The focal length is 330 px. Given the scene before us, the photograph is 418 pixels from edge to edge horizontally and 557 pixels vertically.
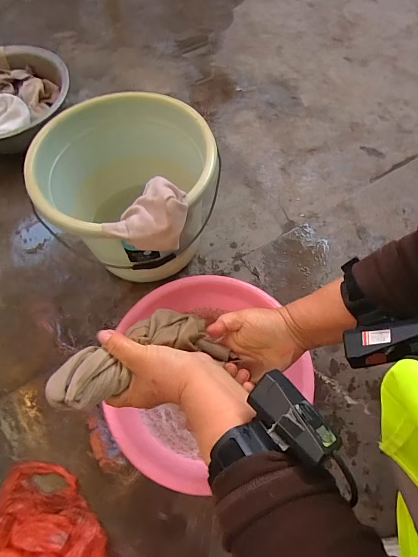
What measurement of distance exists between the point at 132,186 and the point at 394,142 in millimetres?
769

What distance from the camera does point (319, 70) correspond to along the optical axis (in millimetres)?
1123

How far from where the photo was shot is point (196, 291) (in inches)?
24.59

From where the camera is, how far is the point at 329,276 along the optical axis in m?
0.743

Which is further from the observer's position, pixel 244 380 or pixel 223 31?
pixel 223 31

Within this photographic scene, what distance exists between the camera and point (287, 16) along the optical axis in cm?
128.9

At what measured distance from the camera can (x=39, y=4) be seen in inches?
52.94

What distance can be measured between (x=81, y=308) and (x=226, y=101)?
2.593ft

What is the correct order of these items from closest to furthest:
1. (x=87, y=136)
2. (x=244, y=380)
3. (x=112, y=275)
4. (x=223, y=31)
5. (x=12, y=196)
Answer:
(x=244, y=380) < (x=87, y=136) < (x=112, y=275) < (x=12, y=196) < (x=223, y=31)

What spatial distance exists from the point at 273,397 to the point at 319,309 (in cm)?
13.1

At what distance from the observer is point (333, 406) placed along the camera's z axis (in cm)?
61.7

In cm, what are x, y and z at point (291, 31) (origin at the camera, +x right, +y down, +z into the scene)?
(30.9, -92.9, 123.1)

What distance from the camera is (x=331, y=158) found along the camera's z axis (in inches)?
36.67

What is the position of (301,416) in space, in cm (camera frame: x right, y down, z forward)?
(6.7, 10.0, 23.8)

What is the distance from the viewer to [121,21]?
51.66 inches

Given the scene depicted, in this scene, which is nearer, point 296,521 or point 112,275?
point 296,521

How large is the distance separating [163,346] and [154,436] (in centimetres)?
31.0

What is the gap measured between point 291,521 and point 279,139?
961mm

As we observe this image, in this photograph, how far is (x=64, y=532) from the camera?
52.3cm

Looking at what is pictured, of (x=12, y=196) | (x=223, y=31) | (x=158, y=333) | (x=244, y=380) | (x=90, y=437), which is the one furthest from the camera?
(x=223, y=31)

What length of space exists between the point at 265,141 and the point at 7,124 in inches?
29.07

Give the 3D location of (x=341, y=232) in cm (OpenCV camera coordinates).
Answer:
(32.3, -11.2, 79.9)

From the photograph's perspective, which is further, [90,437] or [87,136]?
[87,136]
